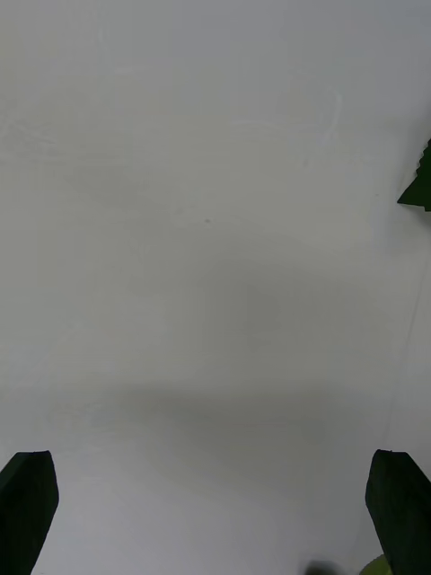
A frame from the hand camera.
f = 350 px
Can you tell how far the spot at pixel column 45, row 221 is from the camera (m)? 0.153
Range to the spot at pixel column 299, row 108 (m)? 0.144
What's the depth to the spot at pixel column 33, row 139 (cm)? 14.0
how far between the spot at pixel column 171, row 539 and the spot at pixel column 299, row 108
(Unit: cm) 26.9
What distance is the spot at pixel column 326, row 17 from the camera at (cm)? 13.3
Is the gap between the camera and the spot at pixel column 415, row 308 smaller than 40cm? Yes
